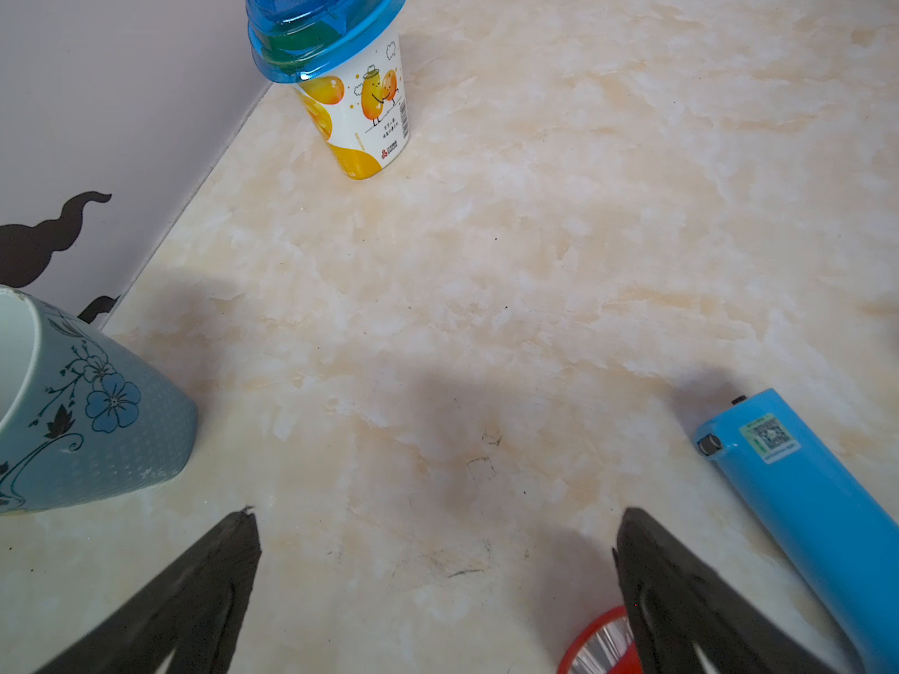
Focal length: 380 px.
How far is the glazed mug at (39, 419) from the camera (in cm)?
14.5
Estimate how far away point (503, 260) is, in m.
0.243
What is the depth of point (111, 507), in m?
0.221
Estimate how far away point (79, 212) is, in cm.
31.4
